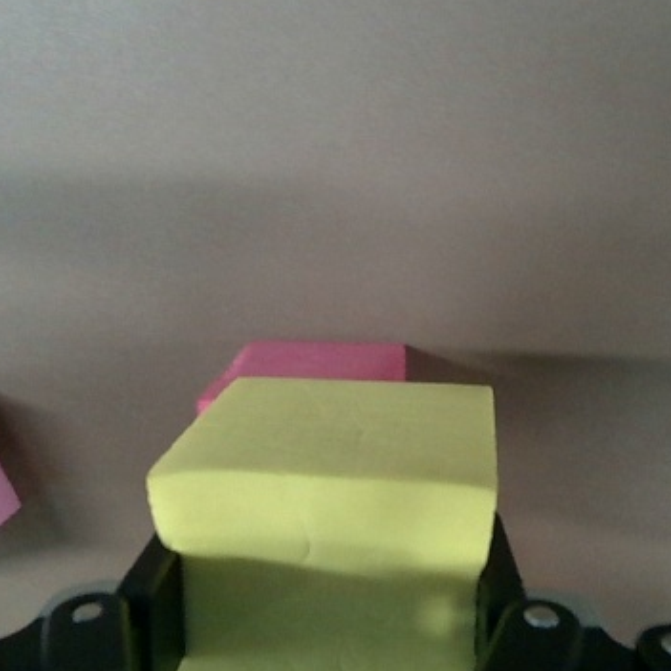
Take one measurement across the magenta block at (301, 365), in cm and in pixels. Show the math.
True size ≈ 6.9 cm
Edges: (216, 379), (405, 350)
Size in the image = sqrt((405 - 216)^2 + (379 - 350)^2) = 191 px
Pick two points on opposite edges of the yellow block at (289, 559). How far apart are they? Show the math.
True size ≈ 5.6 cm
Edges: (184, 559), (484, 559)
Size in the image = 484 - 184 = 300 px
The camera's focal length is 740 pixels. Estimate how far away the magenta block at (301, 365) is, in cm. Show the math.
Depth = focal length * true size / size in the image = 740 * 6.9 / 191 = 26.7 cm
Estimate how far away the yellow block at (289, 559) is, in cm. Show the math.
Depth = focal length * true size / size in the image = 740 * 5.6 / 300 = 13.8 cm
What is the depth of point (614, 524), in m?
0.287
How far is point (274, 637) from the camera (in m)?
0.140
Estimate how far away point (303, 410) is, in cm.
16.6
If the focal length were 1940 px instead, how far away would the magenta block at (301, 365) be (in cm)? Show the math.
Depth = focal length * true size / size in the image = 1940 * 6.9 / 191 = 70.1 cm
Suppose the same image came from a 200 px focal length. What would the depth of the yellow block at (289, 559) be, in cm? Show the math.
Depth = focal length * true size / size in the image = 200 * 5.6 / 300 = 3.7 cm
